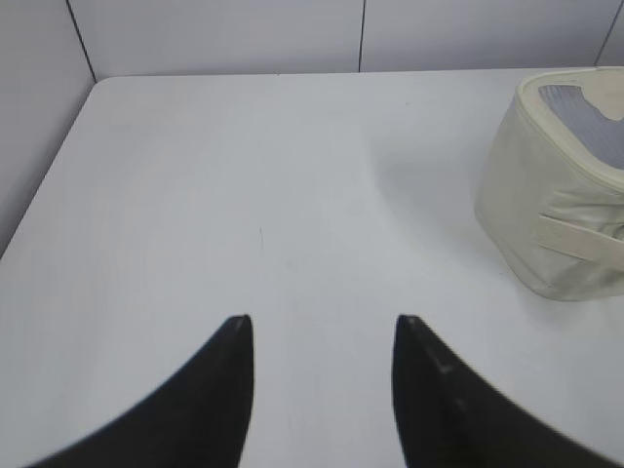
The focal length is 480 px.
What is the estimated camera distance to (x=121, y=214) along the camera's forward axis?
19.58 inches

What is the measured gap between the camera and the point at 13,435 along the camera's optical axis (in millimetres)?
342

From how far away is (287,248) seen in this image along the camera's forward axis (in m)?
0.467

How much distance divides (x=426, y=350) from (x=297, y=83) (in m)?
0.635

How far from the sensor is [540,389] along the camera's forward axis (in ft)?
1.211

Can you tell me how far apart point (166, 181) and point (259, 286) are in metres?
0.183

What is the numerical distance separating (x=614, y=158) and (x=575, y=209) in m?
0.044

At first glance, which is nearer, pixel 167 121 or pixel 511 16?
pixel 167 121

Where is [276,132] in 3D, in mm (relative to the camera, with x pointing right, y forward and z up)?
(-45, 605, 109)

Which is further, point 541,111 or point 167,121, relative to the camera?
point 167,121

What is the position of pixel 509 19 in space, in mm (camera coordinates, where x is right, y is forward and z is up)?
(296, 727, 297)

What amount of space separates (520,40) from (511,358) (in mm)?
557

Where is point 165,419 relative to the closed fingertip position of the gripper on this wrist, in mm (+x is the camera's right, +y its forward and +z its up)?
(-25, -47, 1)

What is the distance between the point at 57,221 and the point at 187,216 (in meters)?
0.130

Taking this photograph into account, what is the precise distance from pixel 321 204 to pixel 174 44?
366 millimetres

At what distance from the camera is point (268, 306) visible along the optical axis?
41.9cm

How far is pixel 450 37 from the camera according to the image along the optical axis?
0.736 m

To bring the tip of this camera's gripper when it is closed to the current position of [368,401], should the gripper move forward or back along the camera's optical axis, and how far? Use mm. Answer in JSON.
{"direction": "forward", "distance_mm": 240}

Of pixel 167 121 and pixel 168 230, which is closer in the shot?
pixel 168 230

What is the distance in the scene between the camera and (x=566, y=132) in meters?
0.371

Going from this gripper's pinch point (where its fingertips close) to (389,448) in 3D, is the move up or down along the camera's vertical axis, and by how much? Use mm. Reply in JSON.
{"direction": "down", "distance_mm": 130}

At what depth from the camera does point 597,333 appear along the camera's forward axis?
0.404 m

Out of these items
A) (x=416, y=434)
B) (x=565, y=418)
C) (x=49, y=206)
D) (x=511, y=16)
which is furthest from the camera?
(x=511, y=16)

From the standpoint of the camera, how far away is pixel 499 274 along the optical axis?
448 millimetres

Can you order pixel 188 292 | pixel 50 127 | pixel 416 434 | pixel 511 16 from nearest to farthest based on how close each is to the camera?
pixel 416 434
pixel 188 292
pixel 50 127
pixel 511 16

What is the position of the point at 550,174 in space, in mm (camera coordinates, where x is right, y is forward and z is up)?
(178, 361, 33)

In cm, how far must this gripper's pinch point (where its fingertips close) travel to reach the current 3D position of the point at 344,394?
26.5
